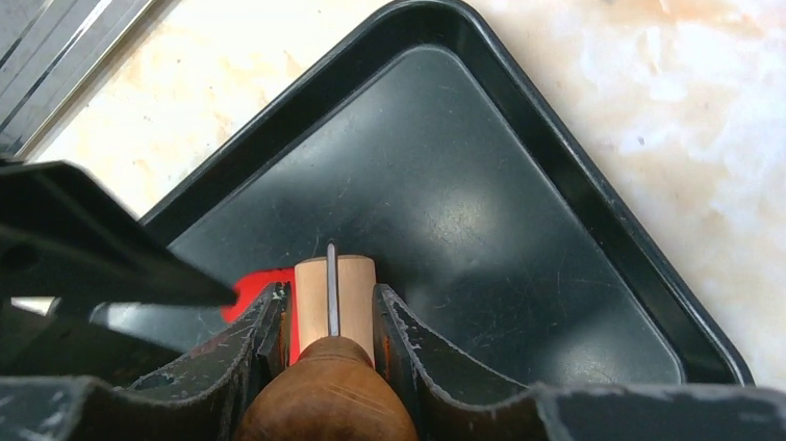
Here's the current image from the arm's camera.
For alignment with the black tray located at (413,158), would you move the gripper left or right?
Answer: right
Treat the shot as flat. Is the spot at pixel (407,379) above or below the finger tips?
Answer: below
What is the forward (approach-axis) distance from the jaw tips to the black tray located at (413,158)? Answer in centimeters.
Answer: 10.0 cm
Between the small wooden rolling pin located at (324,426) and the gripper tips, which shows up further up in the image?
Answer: the gripper tips
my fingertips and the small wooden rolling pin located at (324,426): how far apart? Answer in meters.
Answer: 0.083 m
